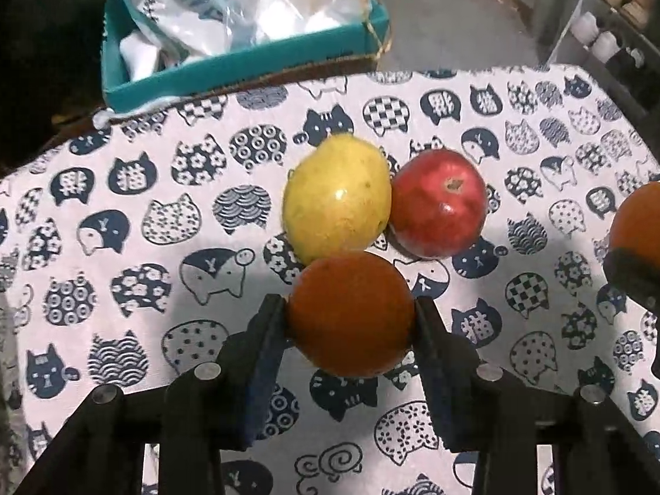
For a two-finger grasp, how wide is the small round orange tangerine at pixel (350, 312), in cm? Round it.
I'd estimate 4 centimeters.
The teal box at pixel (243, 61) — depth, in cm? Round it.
Its depth is about 36 centimeters.
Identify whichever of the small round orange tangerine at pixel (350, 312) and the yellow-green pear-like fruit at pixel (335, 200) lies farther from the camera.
It's the yellow-green pear-like fruit.
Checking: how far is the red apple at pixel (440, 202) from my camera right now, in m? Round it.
Maybe 0.21 meters.
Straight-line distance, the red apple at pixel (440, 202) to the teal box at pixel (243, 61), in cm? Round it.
Estimated: 28 centimeters.
